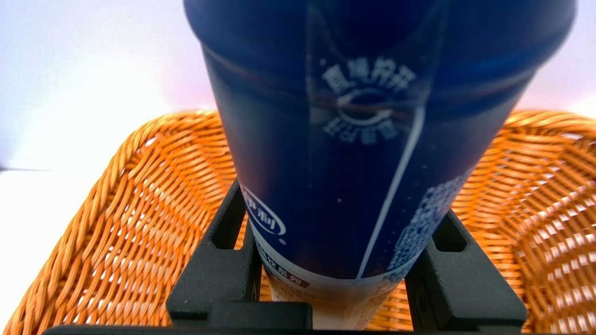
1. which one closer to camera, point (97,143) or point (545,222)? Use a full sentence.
Looking at point (97,143) and point (545,222), what sits nearer the lens is point (545,222).
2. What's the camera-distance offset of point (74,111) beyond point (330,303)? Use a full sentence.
The front-to-back separation from point (330,303) back to point (74,111) is 177mm.
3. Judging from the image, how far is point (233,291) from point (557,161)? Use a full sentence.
Going straight from point (233,291) to point (557,161) covers 199mm.
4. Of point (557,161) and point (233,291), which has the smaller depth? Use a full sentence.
Between point (233,291) and point (557,161), the nearer to the camera turns out to be point (233,291).
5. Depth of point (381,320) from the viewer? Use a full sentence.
The image puts point (381,320) at a depth of 194mm.
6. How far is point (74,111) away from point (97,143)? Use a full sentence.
Point (74,111) and point (97,143) sit about 41mm from each other.
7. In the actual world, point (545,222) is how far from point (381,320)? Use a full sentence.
The straight-line distance between point (545,222) and point (381,320) is 119mm.
